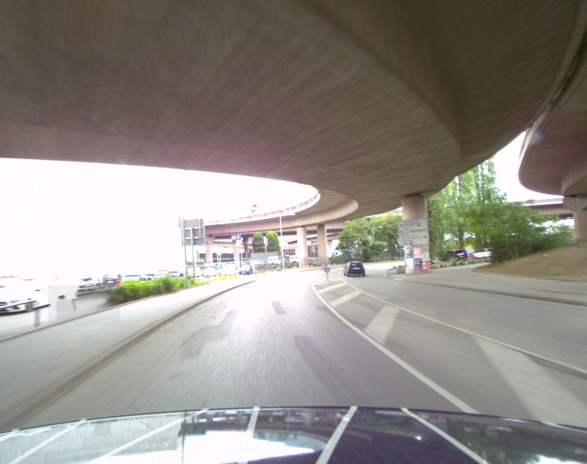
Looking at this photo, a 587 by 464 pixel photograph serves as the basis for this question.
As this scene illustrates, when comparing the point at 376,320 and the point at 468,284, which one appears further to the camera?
the point at 468,284

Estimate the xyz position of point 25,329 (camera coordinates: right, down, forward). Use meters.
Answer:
(-8.97, 3.20, 8.26)

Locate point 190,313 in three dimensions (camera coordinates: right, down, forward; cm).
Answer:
(-355, 278, 925)

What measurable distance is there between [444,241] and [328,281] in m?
40.5

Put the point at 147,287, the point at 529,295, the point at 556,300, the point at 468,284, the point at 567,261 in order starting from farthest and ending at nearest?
the point at 567,261 → the point at 468,284 → the point at 147,287 → the point at 529,295 → the point at 556,300

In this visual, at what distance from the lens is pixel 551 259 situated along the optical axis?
832 inches

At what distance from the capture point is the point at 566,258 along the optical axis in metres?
20.0

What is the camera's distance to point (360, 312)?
9191 mm

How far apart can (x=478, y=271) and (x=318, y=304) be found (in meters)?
17.8

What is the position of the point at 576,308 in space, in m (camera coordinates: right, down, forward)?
(8.24, 2.30, 9.49)

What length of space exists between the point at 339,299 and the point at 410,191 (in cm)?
1790

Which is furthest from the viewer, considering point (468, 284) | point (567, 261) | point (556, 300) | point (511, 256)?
point (511, 256)

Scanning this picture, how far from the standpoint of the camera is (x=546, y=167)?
36486 mm

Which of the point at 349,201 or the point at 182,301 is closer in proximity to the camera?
the point at 182,301

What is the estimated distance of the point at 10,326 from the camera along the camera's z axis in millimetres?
8975

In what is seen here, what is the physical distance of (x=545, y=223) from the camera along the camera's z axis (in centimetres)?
2751

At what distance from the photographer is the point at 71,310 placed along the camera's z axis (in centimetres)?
1243

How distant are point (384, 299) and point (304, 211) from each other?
43.7 meters

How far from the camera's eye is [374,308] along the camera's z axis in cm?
998

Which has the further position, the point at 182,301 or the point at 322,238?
the point at 322,238

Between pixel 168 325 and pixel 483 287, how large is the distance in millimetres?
14247

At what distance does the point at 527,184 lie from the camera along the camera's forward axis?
4986cm

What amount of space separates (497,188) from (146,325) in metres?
72.8
